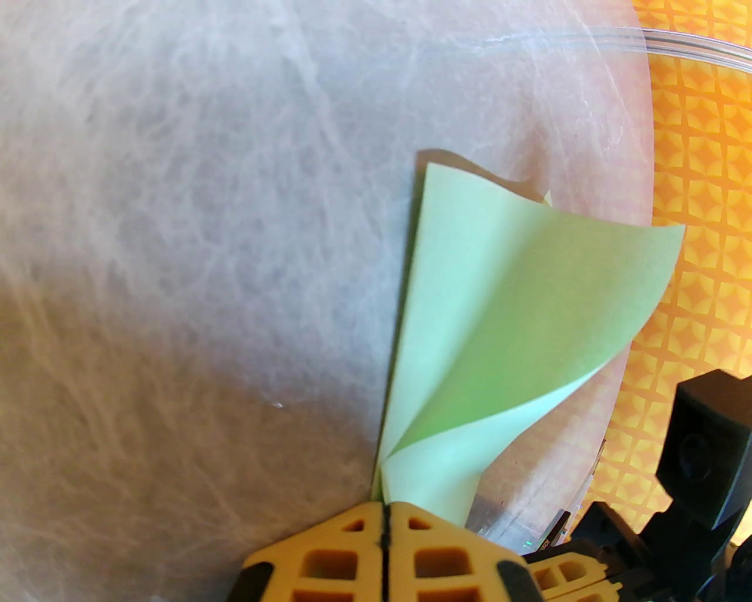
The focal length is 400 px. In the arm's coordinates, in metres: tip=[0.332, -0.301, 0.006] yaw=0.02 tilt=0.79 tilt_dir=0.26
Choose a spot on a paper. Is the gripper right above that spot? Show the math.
Paper: pixel (526, 296)
Going straight down, the gripper lands at: (351, 497)
Offset right in the picture ≈ 0.047 m
Offset up in the picture ≈ 0.047 m
Picture right, in the arm's axes = (cos(yaw), sin(yaw)) = (cos(0.02), sin(0.02)) = (1.000, 0.020)
Picture up, in the arm's axes = (-sin(yaw), cos(yaw)) = (-0.020, 1.000)
Move = offset right × picture right + offset up × picture up = 0.047 × (1.000, 0.020) + 0.047 × (-0.020, 1.000) = (0.046, 0.048) m
Goal = tip + move = (0.332, -0.301) + (0.046, 0.048) = (0.378, -0.253) m
Distance to move = √(0.046² + 0.048²) = 0.066 m
Lined up (within 0.02 m)? 0.066 ≥ 0.02, so no
